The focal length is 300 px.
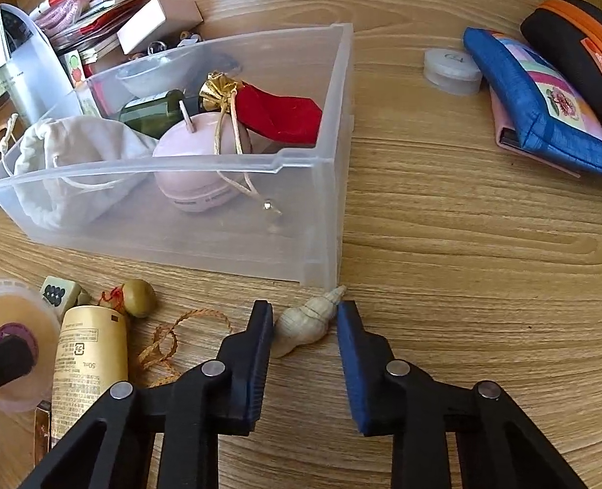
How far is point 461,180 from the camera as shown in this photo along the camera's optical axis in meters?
0.174

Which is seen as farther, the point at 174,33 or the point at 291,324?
the point at 174,33

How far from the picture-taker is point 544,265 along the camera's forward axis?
12.9 cm

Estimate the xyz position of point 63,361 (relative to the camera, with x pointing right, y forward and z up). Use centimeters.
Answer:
(-10.4, 9.6, -5.2)

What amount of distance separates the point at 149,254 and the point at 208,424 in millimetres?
114

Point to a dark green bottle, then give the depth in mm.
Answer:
(149,111), 203 mm

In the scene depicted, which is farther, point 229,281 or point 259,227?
point 229,281

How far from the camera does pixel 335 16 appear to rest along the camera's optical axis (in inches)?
10.20

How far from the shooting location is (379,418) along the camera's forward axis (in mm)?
65

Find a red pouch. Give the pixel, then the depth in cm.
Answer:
(280, 114), 17.1 cm

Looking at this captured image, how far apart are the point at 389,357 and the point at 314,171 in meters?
0.059

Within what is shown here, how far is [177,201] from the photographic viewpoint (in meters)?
0.102

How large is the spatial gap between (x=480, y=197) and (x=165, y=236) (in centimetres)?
17.8

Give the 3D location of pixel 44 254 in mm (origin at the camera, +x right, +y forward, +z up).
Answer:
(-204, 178, -9)

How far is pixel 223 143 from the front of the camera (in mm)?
151

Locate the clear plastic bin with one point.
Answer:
(326, 215)

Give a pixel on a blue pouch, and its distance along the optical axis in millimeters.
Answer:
(548, 111), 126 millimeters

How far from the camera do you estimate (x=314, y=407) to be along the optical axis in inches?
4.26

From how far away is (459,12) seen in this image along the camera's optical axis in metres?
0.218

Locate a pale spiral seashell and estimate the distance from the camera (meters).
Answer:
[309,320], 0.118 meters

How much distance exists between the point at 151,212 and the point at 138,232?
0.084 ft

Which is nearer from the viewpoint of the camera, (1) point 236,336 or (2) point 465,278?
(1) point 236,336

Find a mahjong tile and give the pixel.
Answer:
(56, 293)
